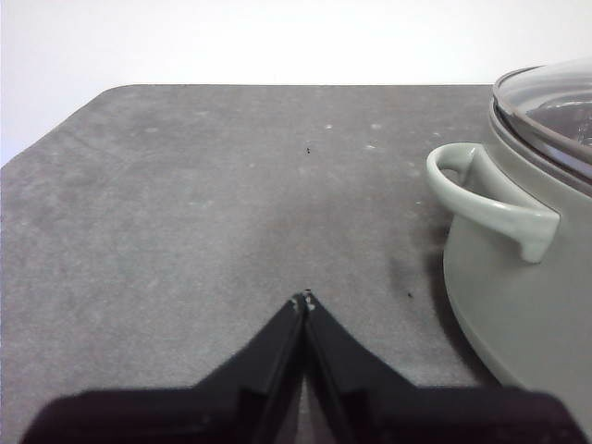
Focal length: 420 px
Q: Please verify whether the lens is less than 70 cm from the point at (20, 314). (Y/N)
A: Y.
